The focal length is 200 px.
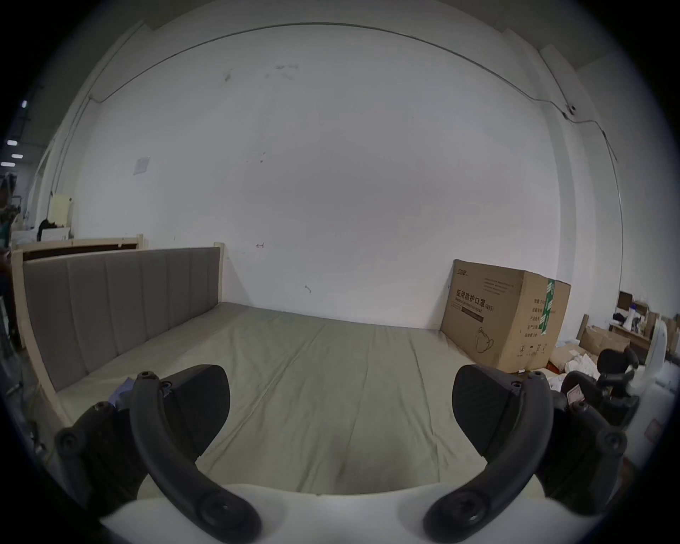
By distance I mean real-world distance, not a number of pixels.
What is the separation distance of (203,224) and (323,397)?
4.205 ft

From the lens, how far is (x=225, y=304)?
44.51 inches

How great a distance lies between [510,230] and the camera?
1.167 metres

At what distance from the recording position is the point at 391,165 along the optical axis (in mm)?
1118

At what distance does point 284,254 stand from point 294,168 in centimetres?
54.2

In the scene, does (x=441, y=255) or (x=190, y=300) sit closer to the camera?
(x=190, y=300)

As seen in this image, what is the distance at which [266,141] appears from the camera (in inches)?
42.56

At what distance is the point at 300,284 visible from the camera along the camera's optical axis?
47.27 inches

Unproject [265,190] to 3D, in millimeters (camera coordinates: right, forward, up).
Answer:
(-460, 1125, 509)

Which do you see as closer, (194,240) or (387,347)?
(387,347)

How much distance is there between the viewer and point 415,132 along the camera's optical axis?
108.6cm

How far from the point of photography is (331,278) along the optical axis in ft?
3.940

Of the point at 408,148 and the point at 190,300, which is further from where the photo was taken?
the point at 408,148

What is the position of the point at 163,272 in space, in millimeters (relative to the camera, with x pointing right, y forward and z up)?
(-734, 628, 1)

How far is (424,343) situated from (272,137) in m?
1.561

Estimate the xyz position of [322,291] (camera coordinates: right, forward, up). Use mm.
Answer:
(-106, 1209, -110)

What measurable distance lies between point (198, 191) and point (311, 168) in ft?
2.684

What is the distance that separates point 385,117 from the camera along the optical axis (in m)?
1.072

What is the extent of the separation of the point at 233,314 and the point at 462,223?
1534mm

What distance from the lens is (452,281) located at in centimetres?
122.0

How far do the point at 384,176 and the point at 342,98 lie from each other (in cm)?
67.1
